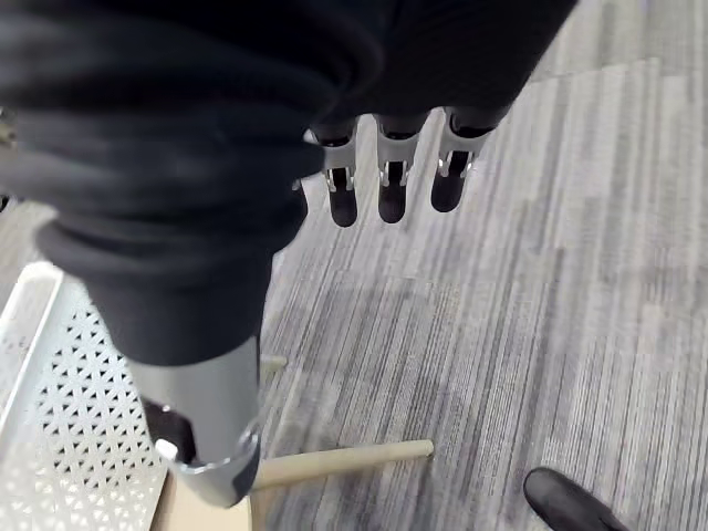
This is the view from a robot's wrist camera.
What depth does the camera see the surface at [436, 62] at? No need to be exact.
77 millimetres
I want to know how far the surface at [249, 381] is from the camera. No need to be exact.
81 millimetres
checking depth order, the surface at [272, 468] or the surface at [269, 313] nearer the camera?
the surface at [272, 468]
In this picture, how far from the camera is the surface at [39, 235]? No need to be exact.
58 millimetres
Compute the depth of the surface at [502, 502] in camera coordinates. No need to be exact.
513 millimetres
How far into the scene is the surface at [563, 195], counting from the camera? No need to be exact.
630 millimetres
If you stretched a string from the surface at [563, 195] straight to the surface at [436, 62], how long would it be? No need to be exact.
682 millimetres
